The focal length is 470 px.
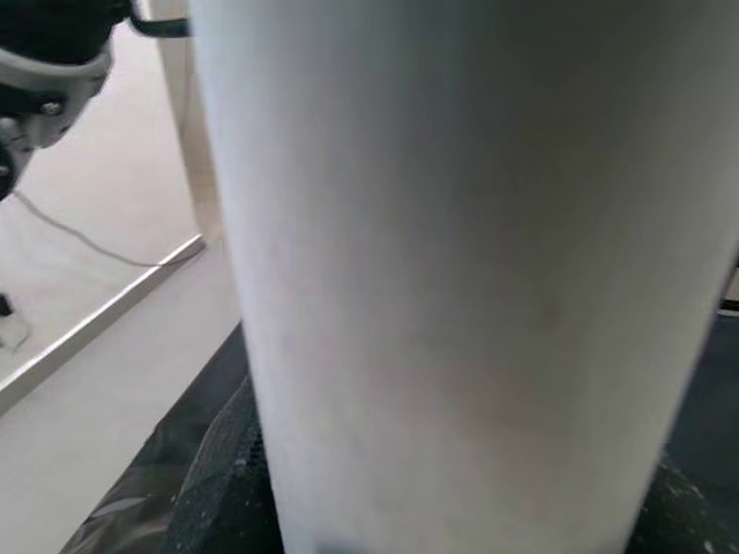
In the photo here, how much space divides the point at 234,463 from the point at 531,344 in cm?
4.2

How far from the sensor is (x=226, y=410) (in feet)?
0.231

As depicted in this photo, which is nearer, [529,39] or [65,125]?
[529,39]

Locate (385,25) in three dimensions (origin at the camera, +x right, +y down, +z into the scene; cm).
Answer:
(0.1, -1.9, 3.7)

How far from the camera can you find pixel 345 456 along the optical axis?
0.188 ft

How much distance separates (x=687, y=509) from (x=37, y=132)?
0.909 ft

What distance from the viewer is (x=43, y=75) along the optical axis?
202 mm

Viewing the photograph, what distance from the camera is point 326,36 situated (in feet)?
0.126

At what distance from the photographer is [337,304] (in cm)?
4.9

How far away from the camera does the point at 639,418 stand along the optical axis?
55mm

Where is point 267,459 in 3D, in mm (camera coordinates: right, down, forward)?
(-14, 26, 64)

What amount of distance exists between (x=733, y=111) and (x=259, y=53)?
0.042 meters

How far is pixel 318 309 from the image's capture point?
0.050 metres

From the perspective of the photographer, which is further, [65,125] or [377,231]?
[65,125]

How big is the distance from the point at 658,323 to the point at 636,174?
1.8cm

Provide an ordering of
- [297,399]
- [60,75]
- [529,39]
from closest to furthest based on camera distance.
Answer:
[529,39] < [297,399] < [60,75]

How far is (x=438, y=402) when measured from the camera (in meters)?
0.051

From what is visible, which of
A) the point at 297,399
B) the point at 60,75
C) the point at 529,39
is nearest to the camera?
the point at 529,39

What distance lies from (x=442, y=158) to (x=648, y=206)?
20mm

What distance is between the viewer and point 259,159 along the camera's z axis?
47mm

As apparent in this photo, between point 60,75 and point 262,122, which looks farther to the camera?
point 60,75

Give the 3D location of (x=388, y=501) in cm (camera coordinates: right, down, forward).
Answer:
(0.2, 2.9, 5.8)
